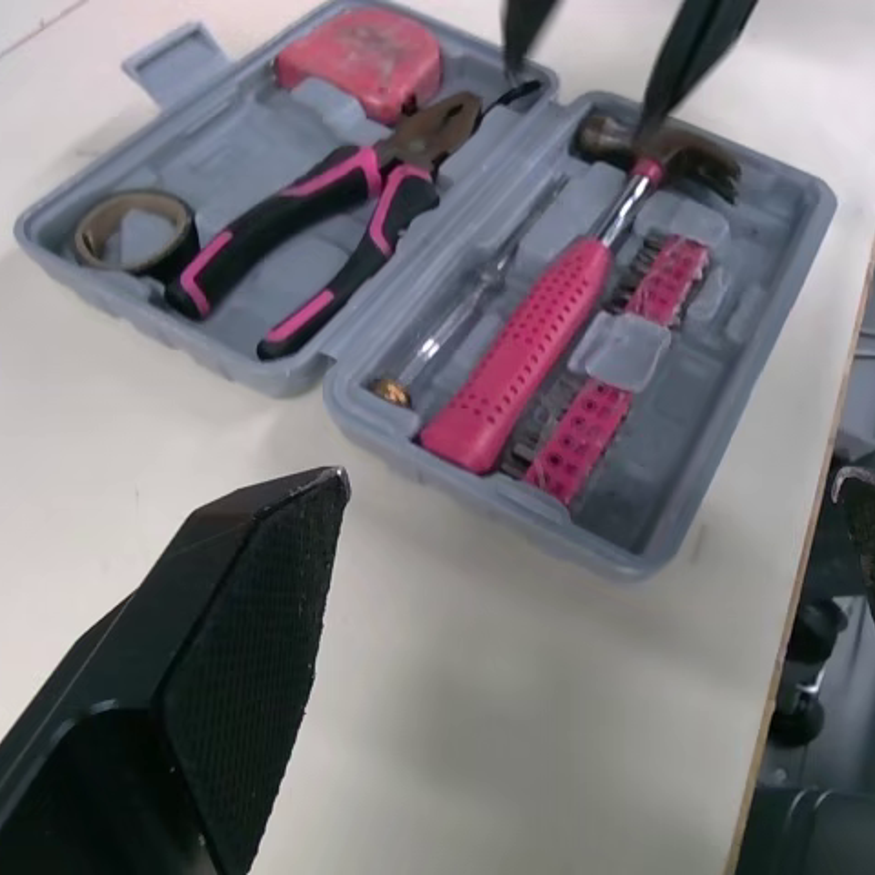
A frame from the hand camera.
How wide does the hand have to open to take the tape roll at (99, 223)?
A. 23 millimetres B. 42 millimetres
B
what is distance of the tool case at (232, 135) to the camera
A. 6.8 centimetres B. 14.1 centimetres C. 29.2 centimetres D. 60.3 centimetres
C
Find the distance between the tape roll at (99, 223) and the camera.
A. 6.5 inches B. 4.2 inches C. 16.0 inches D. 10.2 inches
D
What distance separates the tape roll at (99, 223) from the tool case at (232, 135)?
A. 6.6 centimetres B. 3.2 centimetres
A
